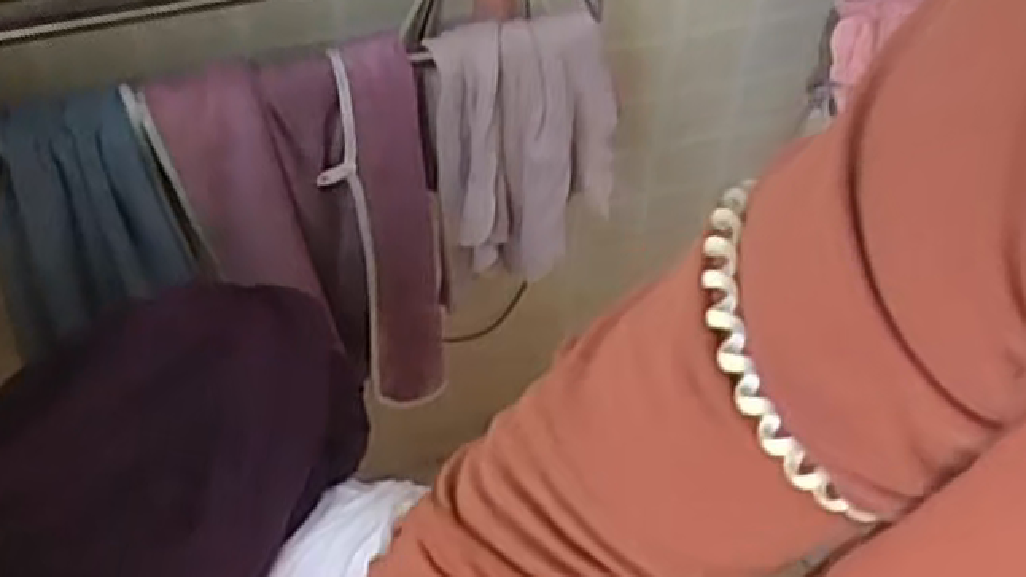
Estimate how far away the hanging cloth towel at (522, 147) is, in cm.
91.2
